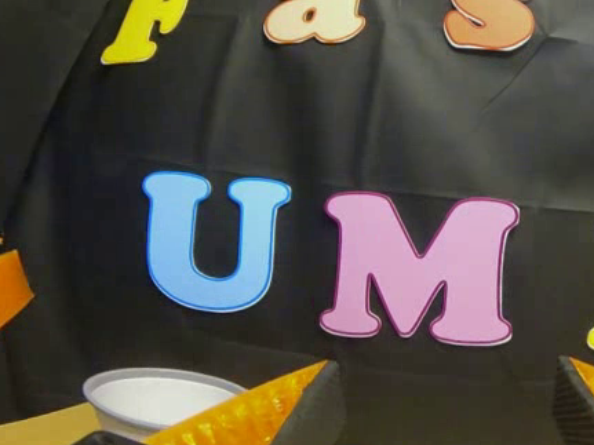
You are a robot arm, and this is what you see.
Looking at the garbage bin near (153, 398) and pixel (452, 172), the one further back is pixel (452, 172).
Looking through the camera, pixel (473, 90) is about 0.733 m away.
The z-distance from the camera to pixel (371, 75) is 0.785 m.
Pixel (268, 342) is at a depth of 0.799 m.
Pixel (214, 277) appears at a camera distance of 0.825 m.
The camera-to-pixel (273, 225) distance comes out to 0.805 m.
